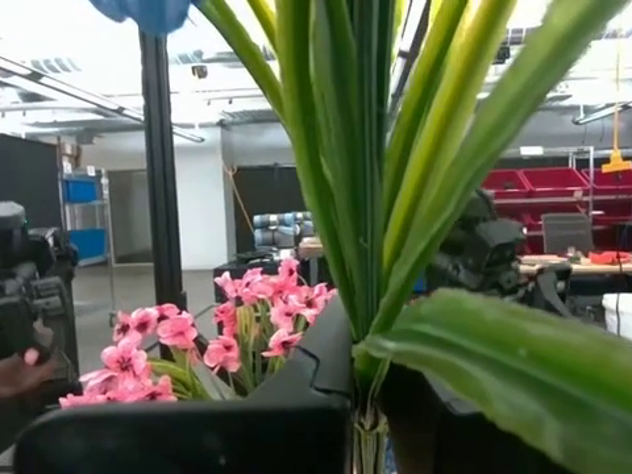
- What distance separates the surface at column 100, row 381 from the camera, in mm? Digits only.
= 322
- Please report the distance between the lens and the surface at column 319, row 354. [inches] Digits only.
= 2.8
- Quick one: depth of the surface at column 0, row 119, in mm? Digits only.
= 4623
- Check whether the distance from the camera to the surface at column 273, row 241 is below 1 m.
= No
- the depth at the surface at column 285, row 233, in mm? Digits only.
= 2799
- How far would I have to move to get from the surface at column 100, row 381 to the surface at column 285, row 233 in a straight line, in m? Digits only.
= 2.480
